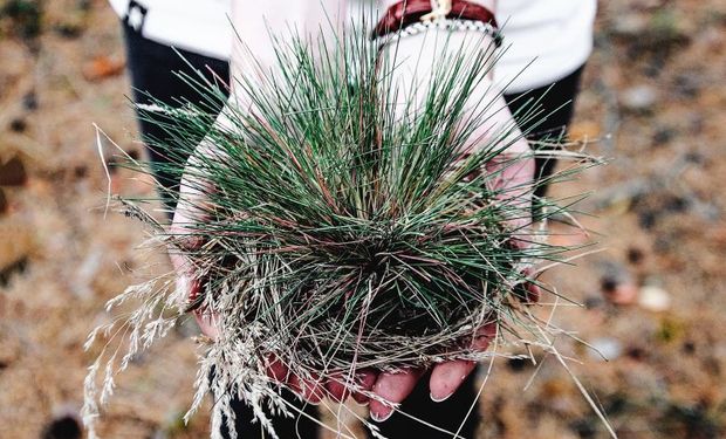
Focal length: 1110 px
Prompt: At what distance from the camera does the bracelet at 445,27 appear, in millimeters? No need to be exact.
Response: 583

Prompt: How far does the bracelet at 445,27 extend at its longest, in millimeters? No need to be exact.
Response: 62

